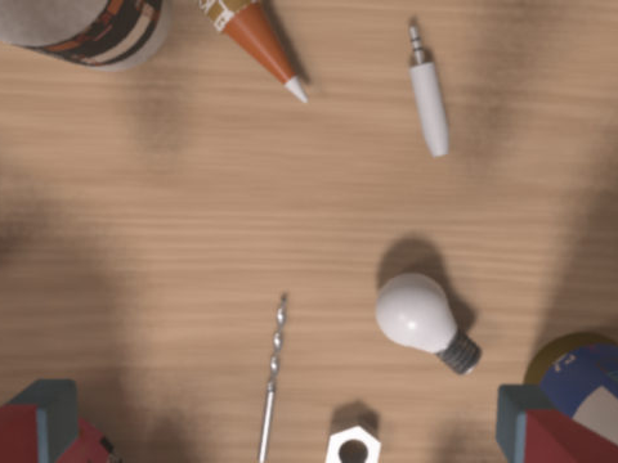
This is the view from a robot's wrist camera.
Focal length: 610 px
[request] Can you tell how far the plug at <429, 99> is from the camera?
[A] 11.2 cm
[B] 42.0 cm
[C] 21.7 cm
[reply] C
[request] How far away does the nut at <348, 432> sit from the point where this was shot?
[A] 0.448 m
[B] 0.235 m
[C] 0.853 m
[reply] B
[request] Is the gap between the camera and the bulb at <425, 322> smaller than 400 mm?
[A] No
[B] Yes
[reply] B
